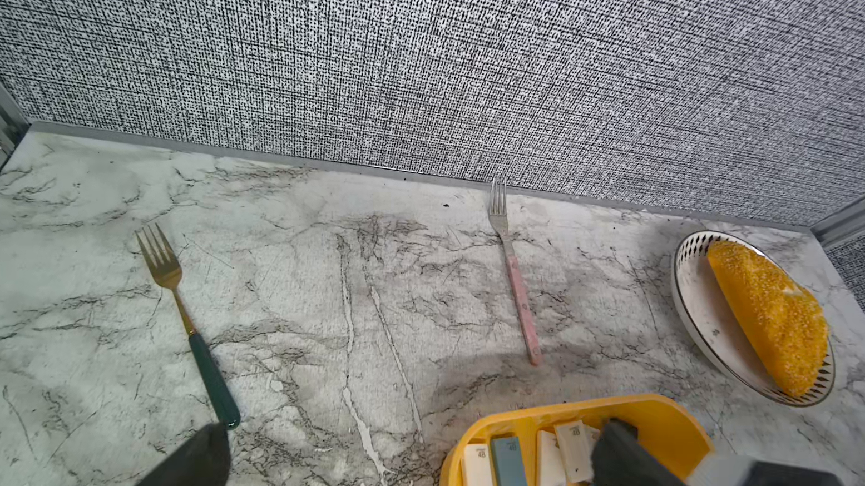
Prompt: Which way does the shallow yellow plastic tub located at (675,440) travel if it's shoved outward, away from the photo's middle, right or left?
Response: Right

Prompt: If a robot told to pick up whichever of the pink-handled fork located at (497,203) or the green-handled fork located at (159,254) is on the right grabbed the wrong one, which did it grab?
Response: The green-handled fork

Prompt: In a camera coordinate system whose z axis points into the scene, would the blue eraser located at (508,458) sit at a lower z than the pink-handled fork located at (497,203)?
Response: Yes

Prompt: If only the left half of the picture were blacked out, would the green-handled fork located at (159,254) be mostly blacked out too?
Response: Yes

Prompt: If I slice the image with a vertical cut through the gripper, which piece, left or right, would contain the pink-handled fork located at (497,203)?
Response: Right

